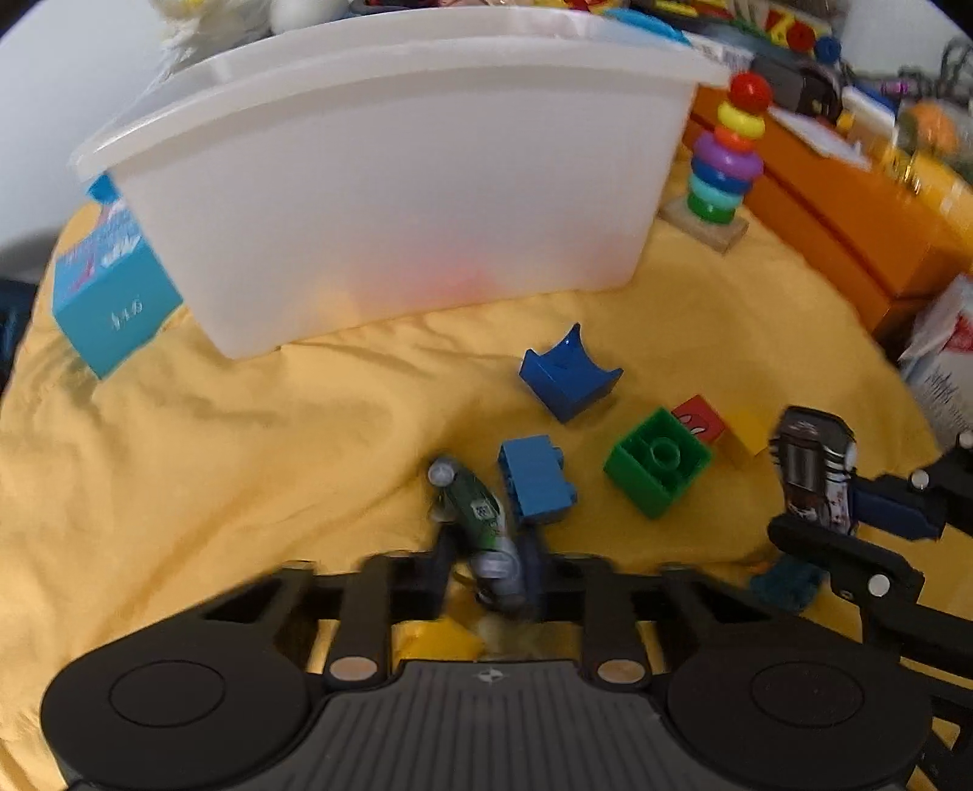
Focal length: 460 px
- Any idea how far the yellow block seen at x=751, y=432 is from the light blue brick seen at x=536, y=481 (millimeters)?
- 102 millimeters.
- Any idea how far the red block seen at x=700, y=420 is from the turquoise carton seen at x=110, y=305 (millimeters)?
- 319 millimeters.
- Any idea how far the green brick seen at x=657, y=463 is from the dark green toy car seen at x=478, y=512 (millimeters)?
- 72 millimeters.
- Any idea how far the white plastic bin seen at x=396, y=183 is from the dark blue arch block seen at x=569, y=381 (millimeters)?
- 108 millimeters.
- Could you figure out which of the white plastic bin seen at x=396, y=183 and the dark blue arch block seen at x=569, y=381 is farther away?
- The dark blue arch block.
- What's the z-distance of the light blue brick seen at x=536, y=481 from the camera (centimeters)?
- 16.7 centimeters.
